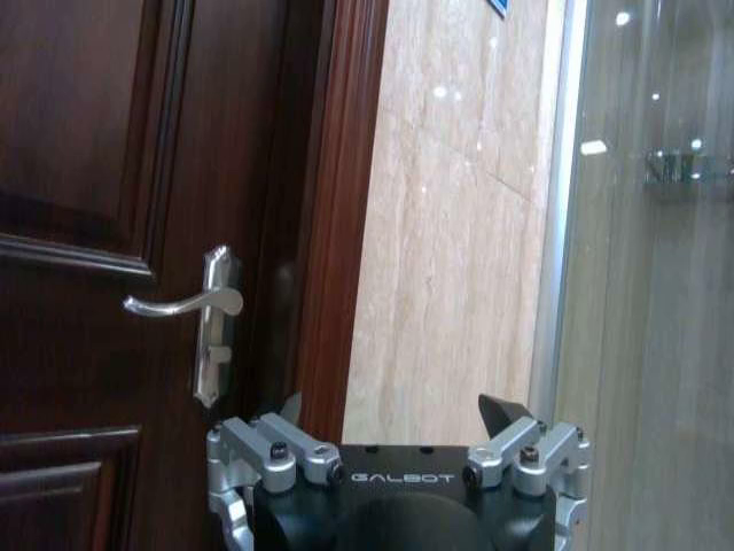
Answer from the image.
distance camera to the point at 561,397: 763 mm
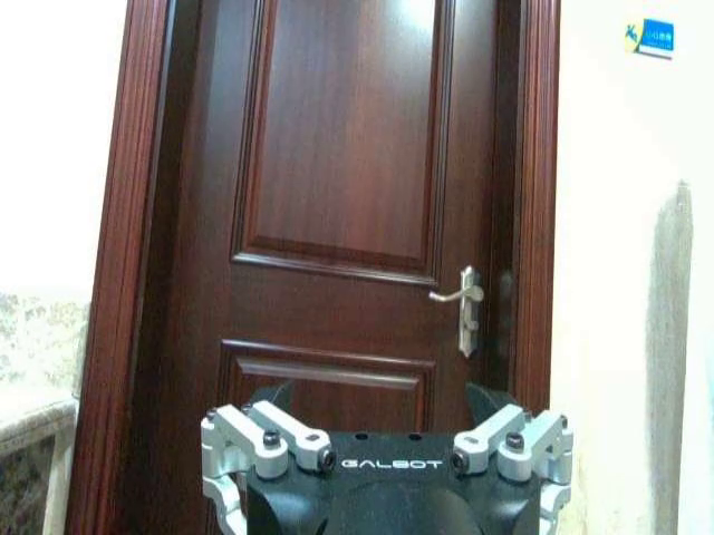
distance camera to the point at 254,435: 142 mm
